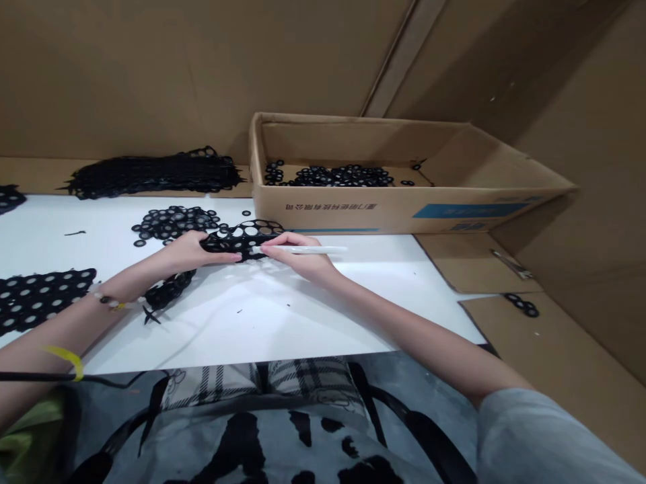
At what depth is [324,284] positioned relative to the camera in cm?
28.1

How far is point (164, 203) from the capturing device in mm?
373

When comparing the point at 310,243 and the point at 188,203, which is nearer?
the point at 310,243

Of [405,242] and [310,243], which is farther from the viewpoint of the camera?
[405,242]

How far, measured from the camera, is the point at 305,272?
0.922ft

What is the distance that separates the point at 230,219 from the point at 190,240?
0.157 metres

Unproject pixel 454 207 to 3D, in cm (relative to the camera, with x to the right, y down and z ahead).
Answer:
(20.8, -7.5, 39.9)

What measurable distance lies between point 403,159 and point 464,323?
1.686ft

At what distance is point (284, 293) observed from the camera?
1.061ft

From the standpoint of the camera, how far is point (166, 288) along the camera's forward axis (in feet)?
0.875

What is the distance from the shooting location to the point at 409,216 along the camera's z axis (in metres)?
0.402

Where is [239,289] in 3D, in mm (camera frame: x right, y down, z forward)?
(-128, 98, 307)

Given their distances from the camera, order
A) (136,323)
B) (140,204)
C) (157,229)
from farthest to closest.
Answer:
(140,204) → (157,229) → (136,323)

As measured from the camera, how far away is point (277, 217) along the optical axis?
0.332 m

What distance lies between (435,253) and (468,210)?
4.51 inches

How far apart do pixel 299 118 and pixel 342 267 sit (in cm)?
41.5

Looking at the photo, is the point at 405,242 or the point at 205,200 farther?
the point at 405,242

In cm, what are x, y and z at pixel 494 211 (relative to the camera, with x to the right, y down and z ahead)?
(28.7, -6.9, 43.5)

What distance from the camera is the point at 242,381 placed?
38.3cm

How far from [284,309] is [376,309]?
12.4cm

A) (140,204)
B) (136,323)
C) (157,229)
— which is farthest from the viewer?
(140,204)

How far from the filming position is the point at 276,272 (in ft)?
1.126

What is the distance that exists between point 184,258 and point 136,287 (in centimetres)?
6.7
